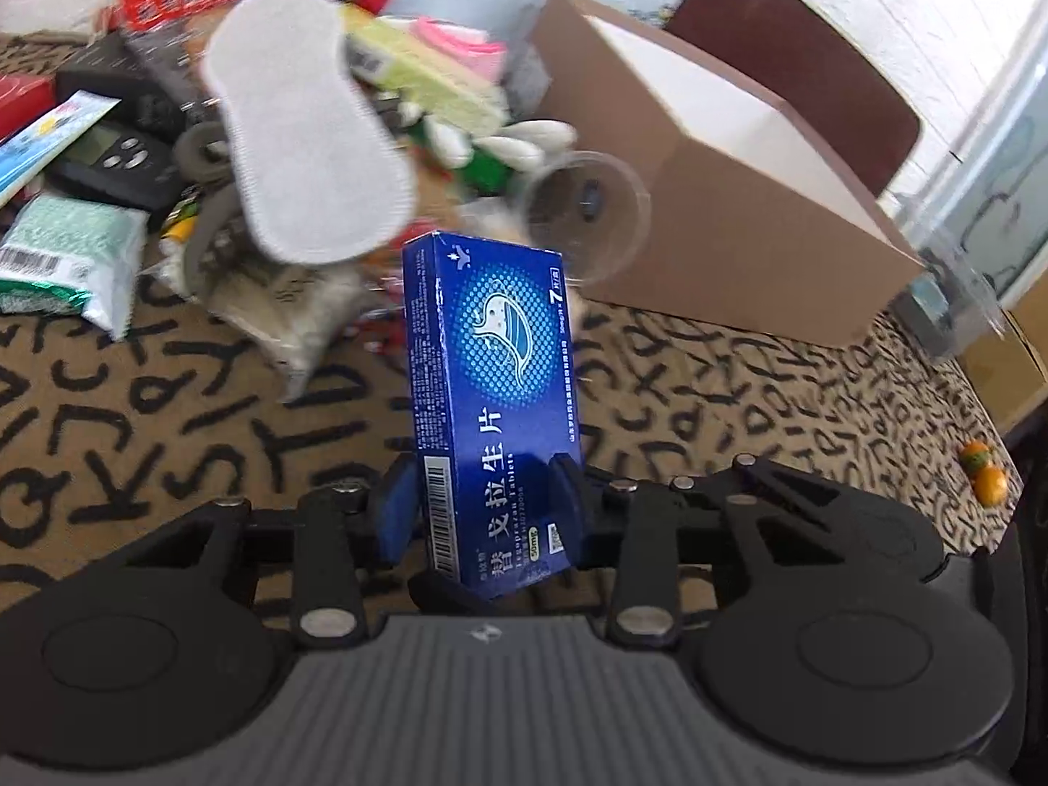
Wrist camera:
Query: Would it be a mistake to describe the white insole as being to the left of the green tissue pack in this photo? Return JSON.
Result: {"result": "yes"}
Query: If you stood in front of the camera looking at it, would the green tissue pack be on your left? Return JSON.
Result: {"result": "no"}
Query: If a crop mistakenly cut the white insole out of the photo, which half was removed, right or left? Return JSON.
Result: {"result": "left"}
